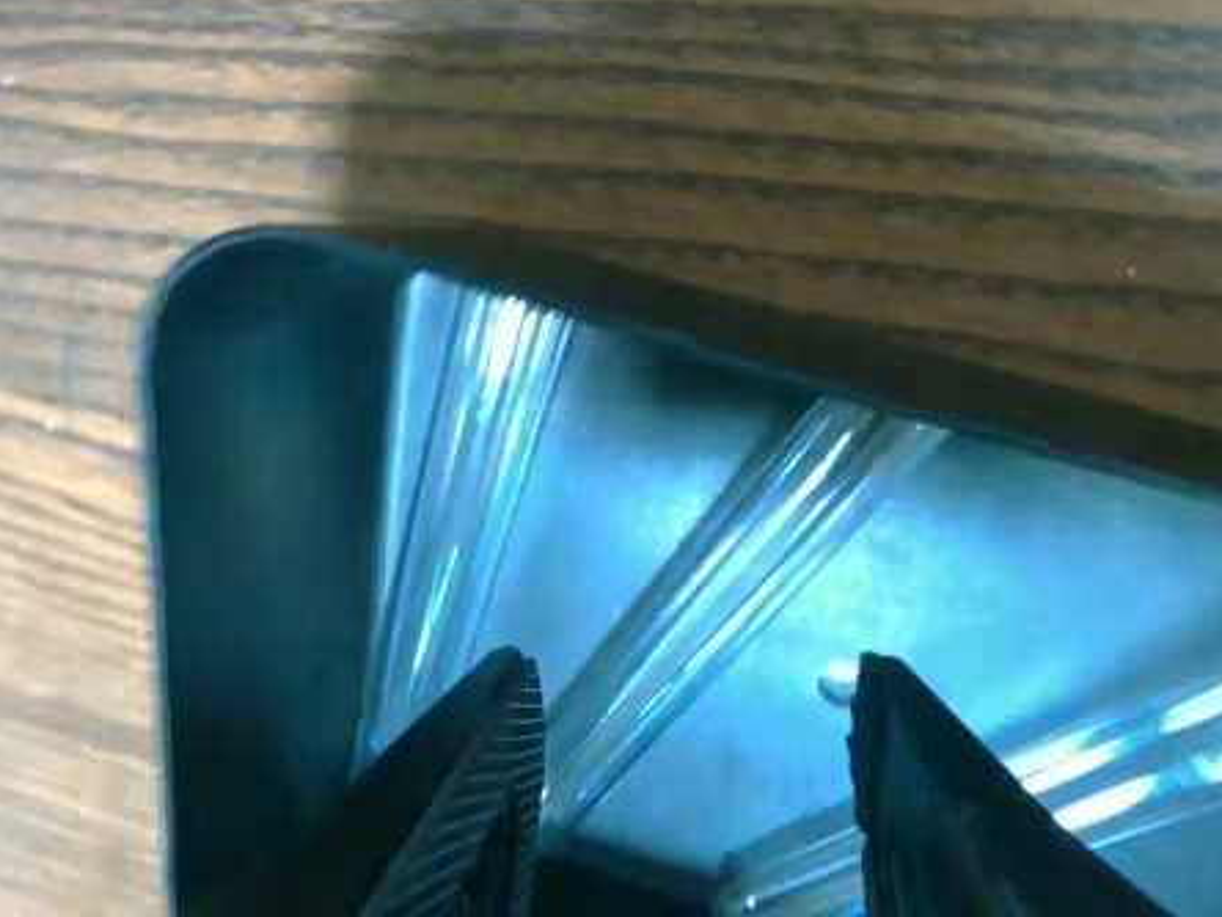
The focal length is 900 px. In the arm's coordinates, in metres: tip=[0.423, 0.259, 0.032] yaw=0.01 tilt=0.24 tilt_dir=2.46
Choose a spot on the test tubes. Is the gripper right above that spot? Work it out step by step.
Test tubes: pixel (738, 546)
Spot straight below the gripper: (753, 524)
Gap right in the image ≈ -0.002 m
Gap up in the image ≈ -0.005 m
Image right, in the arm's axes = (cos(yaw), sin(yaw)) = (cos(0.01), sin(0.01)) = (1.000, 0.010)
Image up, in the arm's axes = (-sin(yaw), cos(yaw)) = (-0.010, 1.000)
Move = gap right × image right + gap up × image up = -0.002 × (1.000, 0.010) + (-0.005) × (-0.010, 1.000) = (-0.002, -0.005) m
Target = tip + move = (0.423, 0.259) + (-0.002, -0.005) = (0.421, 0.254) m
Distance to move = √((-0.002)² + (-0.005)²) = 0.005 m
Lined up (within 0.02 m)? 0.005 < 0.02, so yes
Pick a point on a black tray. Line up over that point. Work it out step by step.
Black tray: pixel (229, 612)
Spot straight below the gripper: (753, 524)
Gap right in the image ≈ -0.071 m
Gap up in the image ≈ -0.008 m
Image right, in the arm's axes = (cos(yaw), sin(yaw)) = (cos(0.01), sin(0.01)) = (1.000, 0.010)
Image up, in the arm's axes = (-sin(yaw), cos(yaw)) = (-0.010, 1.000)
Move = gap right × image right + gap up × image up = -0.071 × (1.000, 0.010) + (-0.008) × (-0.010, 1.000) = (-0.071, -0.009) m
Target = tip + move = (0.423, 0.259) + (-0.071, -0.009) = (0.352, 0.250) m
Distance to move = √((-0.071)² + (-0.009)²) = 0.072 m
Lined up already (within 0.02 m)? 0.072 ≥ 0.02, so no
